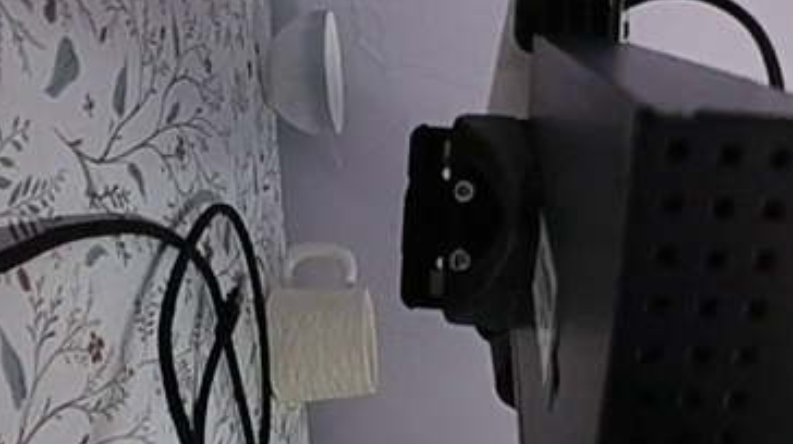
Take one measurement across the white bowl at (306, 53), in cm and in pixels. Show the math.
True span ≈ 10.4 cm
Edge pixels: (302, 14), (302, 129)
Apparent span = 129 - 14 = 115 px
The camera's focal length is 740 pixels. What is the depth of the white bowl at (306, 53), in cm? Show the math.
Depth = focal length · true span / apparent span = 740 · 10.4 / 115 = 66.9 cm
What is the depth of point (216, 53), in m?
0.499
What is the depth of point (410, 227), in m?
0.251
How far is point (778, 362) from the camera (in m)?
0.067
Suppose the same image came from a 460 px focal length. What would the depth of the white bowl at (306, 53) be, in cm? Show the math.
Depth = focal length · true span / apparent span = 460 · 10.4 / 115 = 41.6 cm
